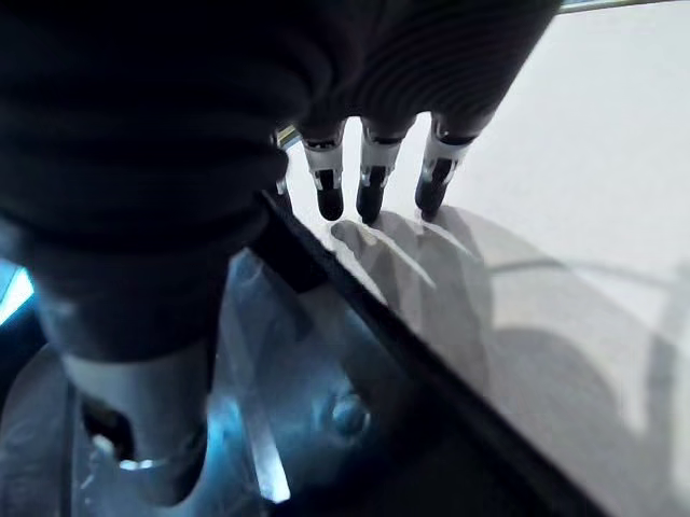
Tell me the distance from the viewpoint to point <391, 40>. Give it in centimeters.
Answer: 5.5cm
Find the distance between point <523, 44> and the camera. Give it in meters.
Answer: 0.062m
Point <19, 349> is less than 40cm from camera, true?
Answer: Yes
